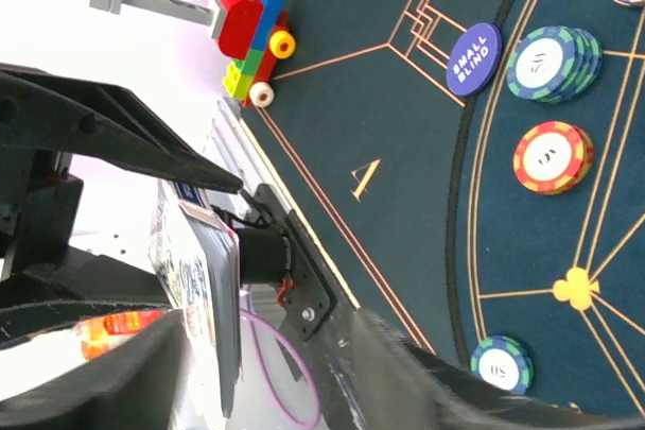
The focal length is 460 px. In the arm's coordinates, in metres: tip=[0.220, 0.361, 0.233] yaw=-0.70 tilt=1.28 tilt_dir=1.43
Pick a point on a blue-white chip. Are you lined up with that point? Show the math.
Blue-white chip: at (499, 361)
Going straight down, the gripper lands at: (599, 334)
Error right in the image: about -0.057 m
Error up in the image: about -0.018 m
Image right, in the arm's axes = (cos(yaw), sin(yaw)) = (cos(-0.70), sin(-0.70)) = (0.765, -0.644)
Image up, in the arm's axes = (-sin(yaw), cos(yaw)) = (0.644, 0.765)
Move = error right * image right + error up * image up = -0.057 * (0.765, -0.644) + (-0.018) * (0.644, 0.765) = (-0.055, 0.023) m
New position = tip + move = (0.220, 0.361) + (-0.055, 0.023) = (0.165, 0.384) m
Distance to move = sqrt((-0.055)^2 + 0.023^2) = 0.060 m
Lined up (within 0.02 m)? 0.060 >= 0.02, so no
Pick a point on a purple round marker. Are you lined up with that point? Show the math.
Purple round marker: at (476, 50)
Going straight down, the gripper lands at: (599, 334)
Error right in the image: about -0.050 m
Error up in the image: about 0.191 m
Image right, in the arm's axes = (cos(yaw), sin(yaw)) = (cos(-0.70), sin(-0.70)) = (0.765, -0.644)
Image up, in the arm's axes = (-sin(yaw), cos(yaw)) = (0.644, 0.765)
Move = error right * image right + error up * image up = -0.050 * (0.765, -0.644) + 0.191 * (0.644, 0.765) = (0.085, 0.178) m
New position = tip + move = (0.220, 0.361) + (0.085, 0.178) = (0.305, 0.539) m
Distance to move = sqrt(0.085^2 + 0.178^2) = 0.197 m
Lined up (within 0.02 m)? 0.197 >= 0.02, so no
